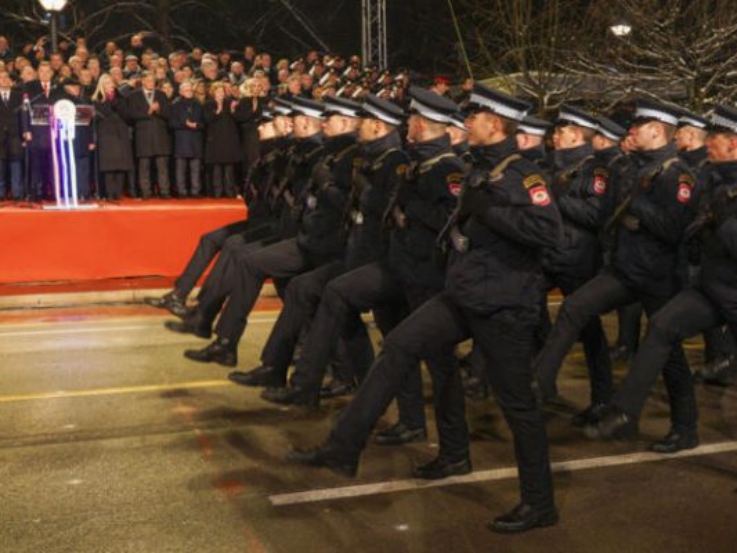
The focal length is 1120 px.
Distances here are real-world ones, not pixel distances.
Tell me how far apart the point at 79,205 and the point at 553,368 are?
395 inches

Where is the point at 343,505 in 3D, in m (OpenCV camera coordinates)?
(-0.13, 1.19, 5.83)

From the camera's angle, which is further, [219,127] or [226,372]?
[219,127]

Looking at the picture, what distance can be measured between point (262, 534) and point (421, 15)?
86.3 ft

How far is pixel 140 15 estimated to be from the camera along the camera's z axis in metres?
30.5

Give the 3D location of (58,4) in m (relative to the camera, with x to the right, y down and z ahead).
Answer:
(-4.69, -4.12, 17.12)

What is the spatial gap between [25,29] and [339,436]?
1029 inches

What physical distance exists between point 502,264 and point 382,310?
168 cm

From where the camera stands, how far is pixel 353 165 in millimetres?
7690

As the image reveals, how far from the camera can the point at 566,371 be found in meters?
9.45

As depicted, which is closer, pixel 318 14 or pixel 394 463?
pixel 394 463

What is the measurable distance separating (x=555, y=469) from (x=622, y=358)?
11.5 ft

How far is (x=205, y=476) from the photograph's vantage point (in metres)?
6.35

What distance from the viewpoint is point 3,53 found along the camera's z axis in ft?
64.1

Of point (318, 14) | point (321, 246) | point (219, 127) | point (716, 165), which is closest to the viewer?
point (716, 165)

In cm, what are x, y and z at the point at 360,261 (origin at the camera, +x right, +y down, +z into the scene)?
(-5, -9, 725)

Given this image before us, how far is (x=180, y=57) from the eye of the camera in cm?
1881

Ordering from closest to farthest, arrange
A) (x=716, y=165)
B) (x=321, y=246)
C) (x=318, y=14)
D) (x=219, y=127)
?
(x=716, y=165) → (x=321, y=246) → (x=219, y=127) → (x=318, y=14)

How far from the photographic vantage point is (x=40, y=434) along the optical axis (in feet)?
23.9

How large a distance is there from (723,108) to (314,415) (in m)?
3.43

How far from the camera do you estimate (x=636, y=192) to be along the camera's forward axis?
704 centimetres

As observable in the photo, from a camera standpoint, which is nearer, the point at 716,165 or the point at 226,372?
the point at 716,165

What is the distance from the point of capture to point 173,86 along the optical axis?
18.5 metres
